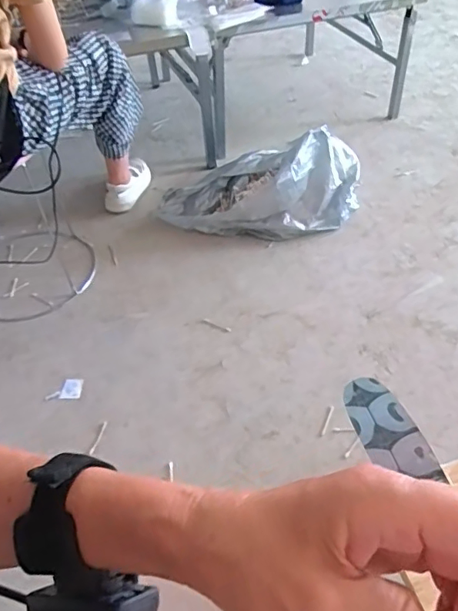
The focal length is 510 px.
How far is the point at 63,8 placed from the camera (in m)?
1.482

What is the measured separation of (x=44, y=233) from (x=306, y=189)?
0.797 metres

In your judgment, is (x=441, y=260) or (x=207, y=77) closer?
(x=441, y=260)

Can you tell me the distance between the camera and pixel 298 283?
136.1cm

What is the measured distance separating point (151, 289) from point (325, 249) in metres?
0.500

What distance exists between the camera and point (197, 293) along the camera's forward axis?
1382mm

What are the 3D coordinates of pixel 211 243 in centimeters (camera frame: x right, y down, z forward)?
(-5.2, -18.5, 152.5)

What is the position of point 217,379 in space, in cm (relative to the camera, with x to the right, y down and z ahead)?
(-2.5, 16.6, 119.0)

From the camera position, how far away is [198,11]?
146.1cm

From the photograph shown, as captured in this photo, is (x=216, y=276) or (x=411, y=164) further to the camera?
(x=411, y=164)

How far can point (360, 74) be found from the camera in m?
2.152

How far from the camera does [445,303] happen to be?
1.293 meters

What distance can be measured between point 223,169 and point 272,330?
588 millimetres

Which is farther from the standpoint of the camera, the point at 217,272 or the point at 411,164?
the point at 411,164

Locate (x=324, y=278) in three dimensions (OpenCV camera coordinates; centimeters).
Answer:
(25.7, -7.4, 136.9)

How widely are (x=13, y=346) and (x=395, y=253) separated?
1.034 metres

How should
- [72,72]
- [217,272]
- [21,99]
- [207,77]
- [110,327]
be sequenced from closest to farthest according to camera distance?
[21,99]
[72,72]
[110,327]
[217,272]
[207,77]

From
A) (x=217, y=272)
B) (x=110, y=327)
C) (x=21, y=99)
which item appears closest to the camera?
(x=21, y=99)

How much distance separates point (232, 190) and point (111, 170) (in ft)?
1.197

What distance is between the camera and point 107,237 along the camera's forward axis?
1530 millimetres

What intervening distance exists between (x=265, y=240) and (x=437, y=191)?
623mm

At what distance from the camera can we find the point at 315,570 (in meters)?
0.197

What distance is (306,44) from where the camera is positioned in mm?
2267
